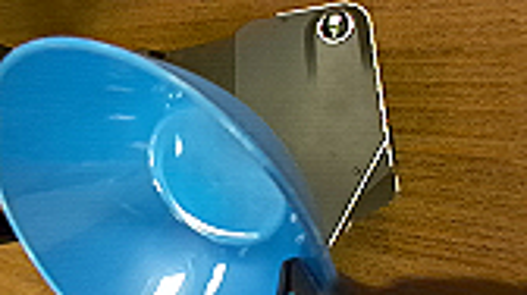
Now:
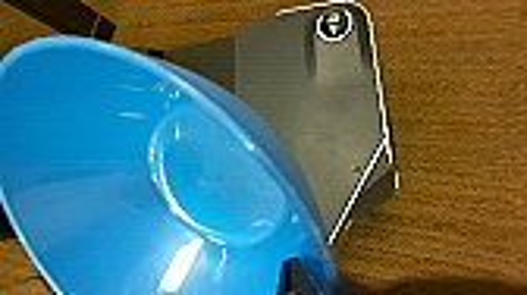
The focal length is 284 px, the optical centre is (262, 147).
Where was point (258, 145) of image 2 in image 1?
on the gripper
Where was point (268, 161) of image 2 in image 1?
on the gripper
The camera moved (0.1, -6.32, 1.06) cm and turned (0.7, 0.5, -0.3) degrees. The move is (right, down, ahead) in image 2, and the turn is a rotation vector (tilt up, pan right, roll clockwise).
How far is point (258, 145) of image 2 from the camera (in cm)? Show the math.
Match in image 1: it moves with the camera, so can't triangulate
Depth by eye ≈ 8.6 cm
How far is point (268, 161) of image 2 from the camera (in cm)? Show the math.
Match in image 1: it moves with the camera, so can't triangulate
Depth by eye ≈ 8.6 cm
